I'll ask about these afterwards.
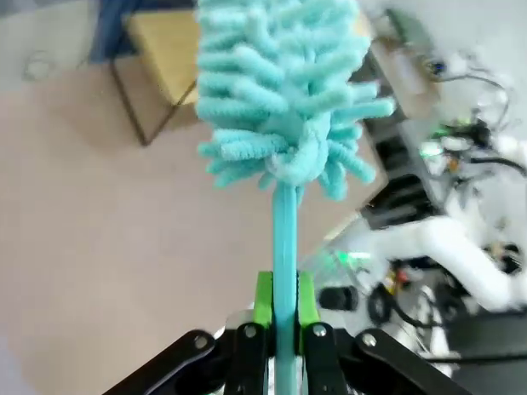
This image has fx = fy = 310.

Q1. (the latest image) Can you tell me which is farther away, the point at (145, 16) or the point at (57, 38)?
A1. point at (57, 38)

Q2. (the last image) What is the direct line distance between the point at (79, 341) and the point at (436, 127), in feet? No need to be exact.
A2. 9

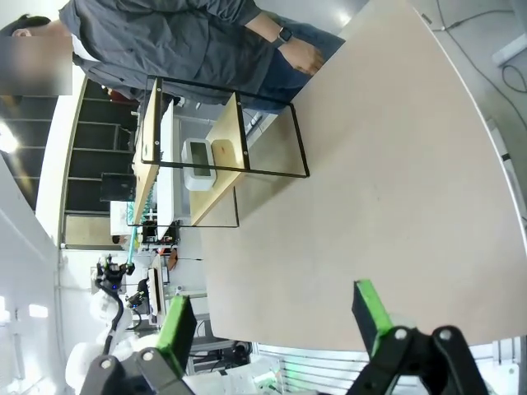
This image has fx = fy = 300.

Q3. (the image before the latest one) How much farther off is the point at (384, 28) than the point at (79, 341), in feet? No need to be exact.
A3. 5

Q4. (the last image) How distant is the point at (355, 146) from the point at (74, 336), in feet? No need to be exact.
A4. 16

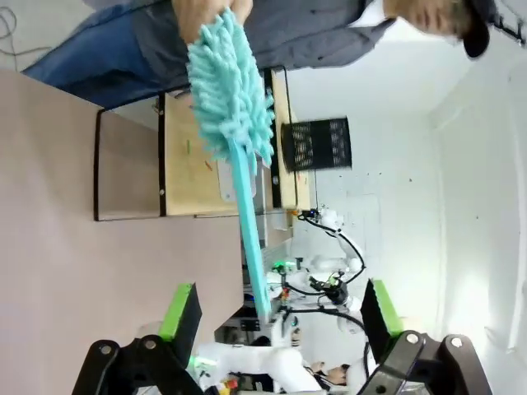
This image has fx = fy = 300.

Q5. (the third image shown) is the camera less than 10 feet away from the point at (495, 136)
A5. yes

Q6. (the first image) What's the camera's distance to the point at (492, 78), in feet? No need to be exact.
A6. 8

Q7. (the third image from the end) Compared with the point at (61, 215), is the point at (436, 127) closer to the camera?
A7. no

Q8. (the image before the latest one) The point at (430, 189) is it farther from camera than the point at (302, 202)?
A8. no

